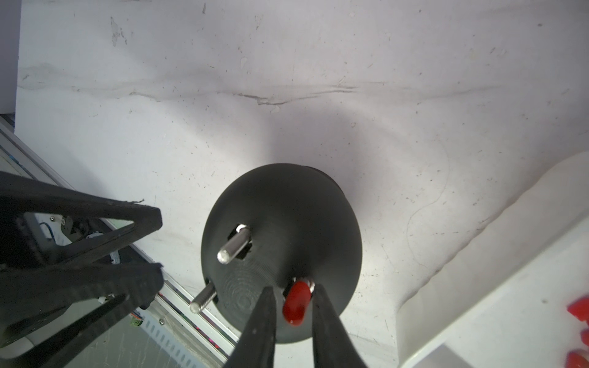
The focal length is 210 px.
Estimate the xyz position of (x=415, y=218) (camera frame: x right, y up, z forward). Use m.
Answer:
(0.114, -0.033, 0.188)

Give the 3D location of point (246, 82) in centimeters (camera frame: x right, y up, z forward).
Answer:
(-4.5, 9.2, 21.1)

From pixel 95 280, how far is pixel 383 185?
201 millimetres

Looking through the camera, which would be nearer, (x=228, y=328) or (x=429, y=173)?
(x=429, y=173)

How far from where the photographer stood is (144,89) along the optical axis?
25.1cm

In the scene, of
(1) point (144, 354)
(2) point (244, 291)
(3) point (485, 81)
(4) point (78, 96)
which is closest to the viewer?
(2) point (244, 291)

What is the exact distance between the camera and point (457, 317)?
0.132 metres

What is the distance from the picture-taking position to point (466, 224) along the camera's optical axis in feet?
0.583

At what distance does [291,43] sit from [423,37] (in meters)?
0.108

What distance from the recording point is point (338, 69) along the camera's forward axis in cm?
18.4

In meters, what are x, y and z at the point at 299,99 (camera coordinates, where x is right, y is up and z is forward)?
(0.008, 0.072, 0.199)

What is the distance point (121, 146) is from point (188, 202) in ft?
0.402

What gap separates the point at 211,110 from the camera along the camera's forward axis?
0.230 m

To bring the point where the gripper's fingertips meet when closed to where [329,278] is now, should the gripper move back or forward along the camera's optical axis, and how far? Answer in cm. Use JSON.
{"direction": "forward", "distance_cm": 1.9}

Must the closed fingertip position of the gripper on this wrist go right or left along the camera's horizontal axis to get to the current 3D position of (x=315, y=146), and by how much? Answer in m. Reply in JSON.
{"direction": "right", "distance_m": 0.024}

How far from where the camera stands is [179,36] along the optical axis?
0.733ft

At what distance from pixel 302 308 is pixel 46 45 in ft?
1.504

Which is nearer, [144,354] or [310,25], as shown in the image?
[310,25]

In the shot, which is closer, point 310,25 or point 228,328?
point 310,25

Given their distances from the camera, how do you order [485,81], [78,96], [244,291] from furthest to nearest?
[78,96] → [485,81] → [244,291]

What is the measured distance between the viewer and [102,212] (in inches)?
4.68

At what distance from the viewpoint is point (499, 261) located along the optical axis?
0.438 ft

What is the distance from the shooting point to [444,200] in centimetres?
17.9

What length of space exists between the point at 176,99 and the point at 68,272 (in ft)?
0.668

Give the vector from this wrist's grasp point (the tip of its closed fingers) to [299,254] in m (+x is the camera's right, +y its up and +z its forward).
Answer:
(0.004, 0.014, 0.015)

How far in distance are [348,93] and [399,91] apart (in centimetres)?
4.2

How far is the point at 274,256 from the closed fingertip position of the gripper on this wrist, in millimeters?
21
